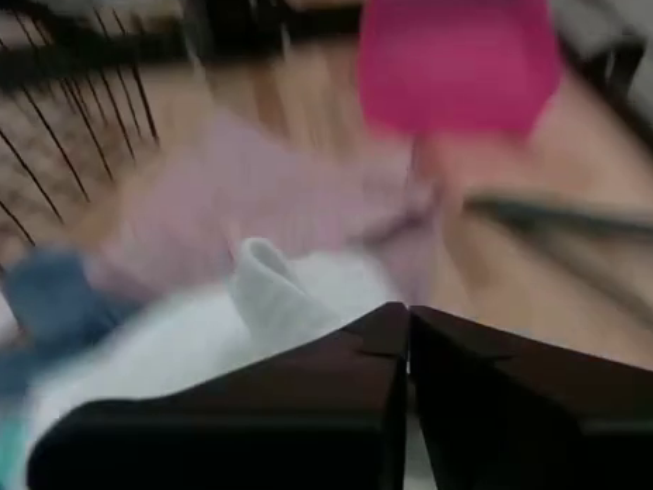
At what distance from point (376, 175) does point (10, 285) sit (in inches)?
12.67

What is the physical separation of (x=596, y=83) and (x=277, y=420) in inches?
23.12

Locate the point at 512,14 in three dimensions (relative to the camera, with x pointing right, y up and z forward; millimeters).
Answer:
(228, 281, 541)

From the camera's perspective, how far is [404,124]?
45.3 centimetres

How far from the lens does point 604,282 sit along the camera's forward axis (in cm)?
34.7

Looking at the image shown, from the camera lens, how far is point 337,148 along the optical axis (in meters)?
0.466

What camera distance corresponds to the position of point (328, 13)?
591 mm

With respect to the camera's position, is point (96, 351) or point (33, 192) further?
point (33, 192)

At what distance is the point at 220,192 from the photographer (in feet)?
1.212

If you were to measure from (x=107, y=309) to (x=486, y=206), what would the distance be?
313mm

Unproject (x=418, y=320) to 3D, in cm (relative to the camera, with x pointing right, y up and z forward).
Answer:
(1.8, -1.5, 8.9)

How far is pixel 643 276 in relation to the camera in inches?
13.69

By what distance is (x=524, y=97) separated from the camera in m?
0.405

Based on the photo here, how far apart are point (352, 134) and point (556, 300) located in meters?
0.258

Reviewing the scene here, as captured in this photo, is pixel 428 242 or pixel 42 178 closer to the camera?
pixel 428 242

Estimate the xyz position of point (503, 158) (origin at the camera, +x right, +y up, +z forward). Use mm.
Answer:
(175, 85, 440)

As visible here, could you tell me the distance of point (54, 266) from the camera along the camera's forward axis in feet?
1.259

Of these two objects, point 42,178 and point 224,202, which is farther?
point 42,178

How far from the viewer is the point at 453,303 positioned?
34.7 cm

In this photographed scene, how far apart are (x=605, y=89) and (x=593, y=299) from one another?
278mm

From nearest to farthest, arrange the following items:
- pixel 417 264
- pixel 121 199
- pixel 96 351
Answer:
pixel 96 351 < pixel 417 264 < pixel 121 199

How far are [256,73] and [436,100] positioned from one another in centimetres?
24.2

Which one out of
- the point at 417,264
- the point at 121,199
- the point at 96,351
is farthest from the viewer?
the point at 121,199
